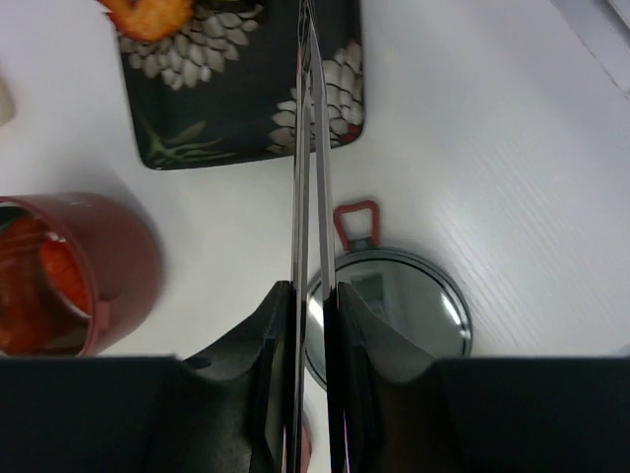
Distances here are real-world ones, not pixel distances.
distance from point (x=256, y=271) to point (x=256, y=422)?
~29.0 centimeters.

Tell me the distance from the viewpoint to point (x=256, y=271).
~34.1 centimeters.

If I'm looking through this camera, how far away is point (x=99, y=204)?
~31.9 centimeters.

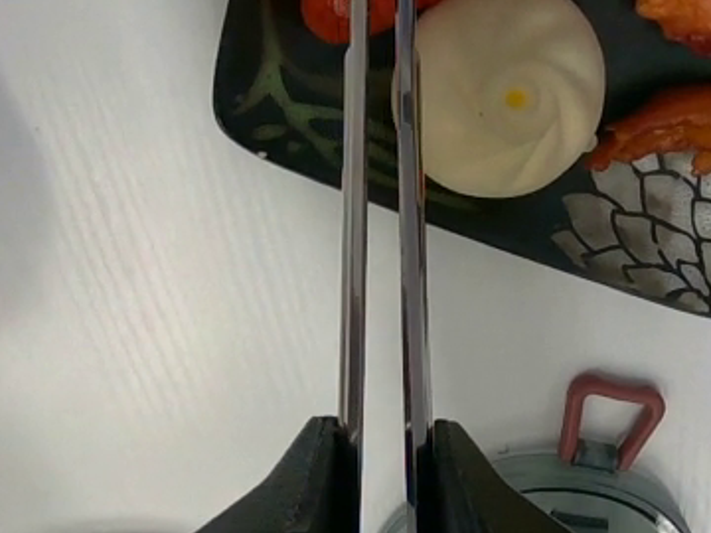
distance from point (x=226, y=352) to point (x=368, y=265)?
~6.3 centimeters.

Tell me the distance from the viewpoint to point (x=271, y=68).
~22.4 centimeters.

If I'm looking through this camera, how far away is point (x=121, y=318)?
~28.1 centimeters.

